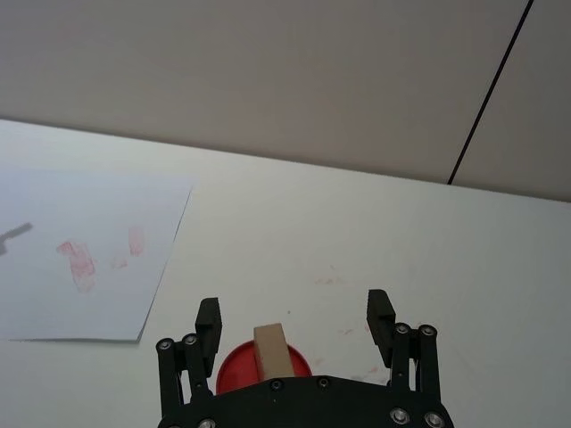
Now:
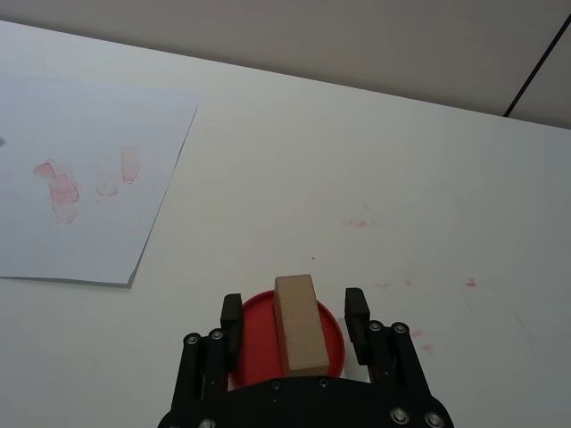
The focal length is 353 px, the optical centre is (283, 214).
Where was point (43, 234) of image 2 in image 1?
[65, 302]
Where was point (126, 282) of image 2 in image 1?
[135, 338]
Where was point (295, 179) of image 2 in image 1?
[273, 246]
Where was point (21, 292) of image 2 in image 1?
[49, 351]
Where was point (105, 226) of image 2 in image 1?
[117, 293]
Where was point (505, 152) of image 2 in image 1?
[447, 214]
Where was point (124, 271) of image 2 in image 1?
[133, 329]
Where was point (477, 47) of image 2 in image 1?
[416, 132]
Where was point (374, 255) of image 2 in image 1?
[339, 307]
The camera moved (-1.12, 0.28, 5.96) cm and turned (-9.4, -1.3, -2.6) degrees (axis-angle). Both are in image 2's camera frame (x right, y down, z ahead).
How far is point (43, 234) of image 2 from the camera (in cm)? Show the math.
In image 1: (65, 302)
Lens distortion: small
Corrected for the turn = (65, 302) rotated by (9.4, 1.3, 2.6) degrees = (79, 232)
Shift in x = 79 - 43 = 36 px
Pixels from centre = 79 - 283 = -204 px
Depth = (focal length * move right - pixels from centre * move ahead) / shift = (353 * (-1.12) - (-204) * 5.96) / 36 = (-395.36 - (-1215.84)) / 36 = 820.48 / 36 = 22.8 cm
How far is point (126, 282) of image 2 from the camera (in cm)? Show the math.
In image 1: (135, 338)
Lens distortion: small
Corrected for the turn = (135, 338) rotated by (9.4, 1.3, 2.6) degrees = (146, 269)
Shift in x = 146 - 126 = 20 px
Pixels from centre = 146 - 283 = -137 px
Depth = (focal length * move right - pixels from centre * move ahead) / shift = (353 * (-1.12) - (-137) * 5.96) / 20 = (-395.36 - (-816.52)) / 20 = 421.16 / 20 = 21.1 cm
